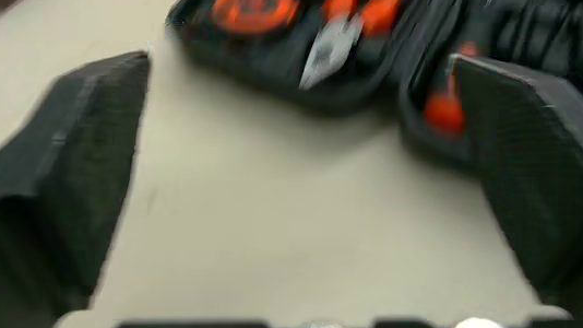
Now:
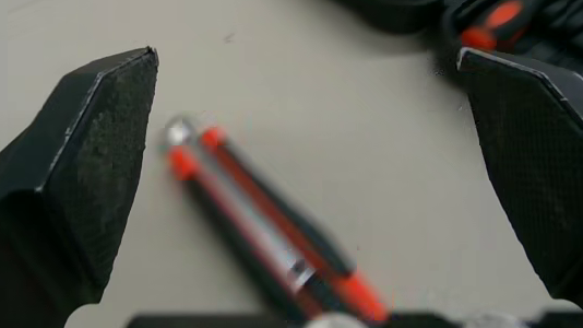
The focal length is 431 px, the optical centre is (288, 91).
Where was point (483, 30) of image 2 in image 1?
[445, 96]
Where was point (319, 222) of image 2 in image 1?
out of view
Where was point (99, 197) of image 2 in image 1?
on the gripper
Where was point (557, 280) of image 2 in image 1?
on the gripper
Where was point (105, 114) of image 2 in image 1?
on the gripper
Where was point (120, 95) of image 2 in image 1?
on the gripper
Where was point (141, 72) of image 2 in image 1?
on the gripper
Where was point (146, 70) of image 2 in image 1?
on the gripper
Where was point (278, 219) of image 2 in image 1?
out of view
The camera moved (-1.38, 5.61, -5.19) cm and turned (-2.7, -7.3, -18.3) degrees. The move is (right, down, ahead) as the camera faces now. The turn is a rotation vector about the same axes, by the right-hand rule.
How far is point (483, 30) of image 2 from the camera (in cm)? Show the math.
Match in image 1: (445, 96)
Lens distortion: small
Without the rotation = (445, 96) rotated by (2.7, 7.3, 18.3) degrees = (502, 136)
Disparity in y = 136 - 30 = 106 px
Pixels from centre = 136 - 91 = 45 px
Depth = (focal length * move down - pixels from centre * move ahead) / disparity = (431 * 5.61 - 45 * (-5.19)) / 106 = (2417.91 - (-233.55)) / 106 = 2651.46 / 106 = 25.0 cm
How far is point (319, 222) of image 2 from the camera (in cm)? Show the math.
Match in image 1: out of view, so can't triangulate
Depth: about 19.8 cm
